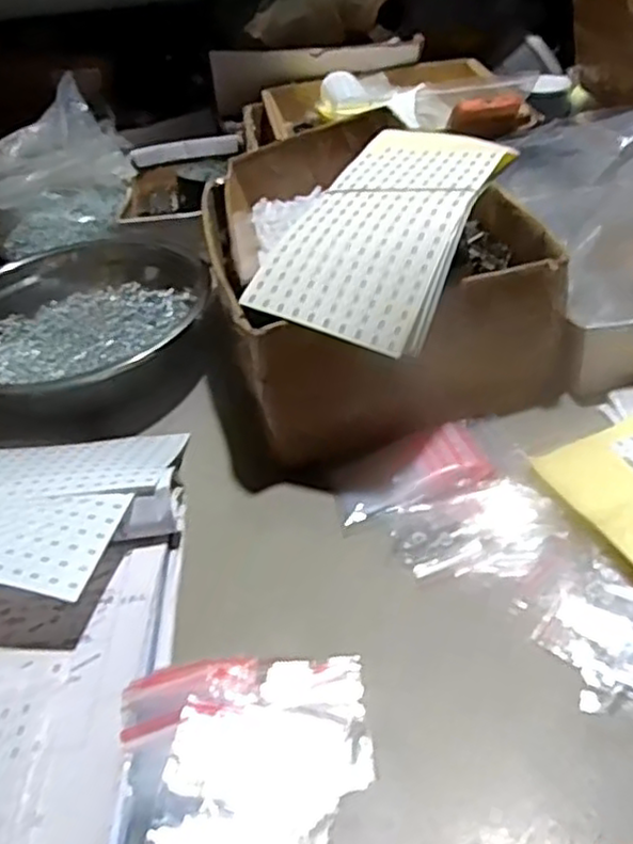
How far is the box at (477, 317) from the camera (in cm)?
66.2
